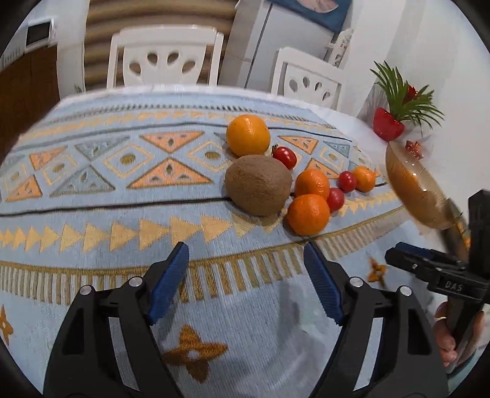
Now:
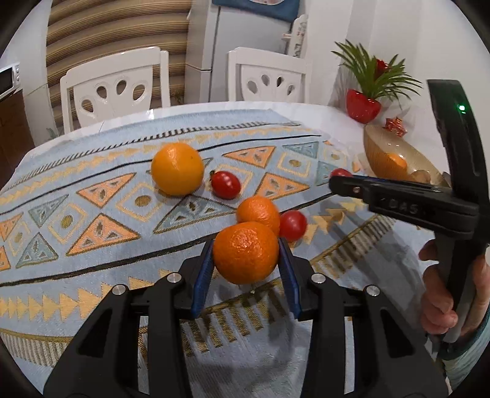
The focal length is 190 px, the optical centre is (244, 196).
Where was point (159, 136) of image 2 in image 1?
[220, 108]
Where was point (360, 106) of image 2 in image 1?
[385, 124]
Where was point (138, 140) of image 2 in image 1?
[200, 107]
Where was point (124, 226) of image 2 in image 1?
[196, 171]
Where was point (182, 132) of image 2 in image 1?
[240, 110]
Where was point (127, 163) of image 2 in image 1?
[195, 123]
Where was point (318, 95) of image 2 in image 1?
[349, 106]
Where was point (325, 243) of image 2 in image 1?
[353, 220]
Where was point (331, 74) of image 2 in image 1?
[365, 90]
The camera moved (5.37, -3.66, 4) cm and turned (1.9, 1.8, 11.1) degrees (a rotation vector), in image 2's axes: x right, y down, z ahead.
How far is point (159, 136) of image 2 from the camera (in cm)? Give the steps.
Same point in image 1: (220, 108)
Lens distortion: too large to triangulate
Depth ~ 26.7 cm
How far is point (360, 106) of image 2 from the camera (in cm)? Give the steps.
Same point in image 1: (385, 124)
Lens distortion: too large to triangulate
Depth ~ 56.1 cm
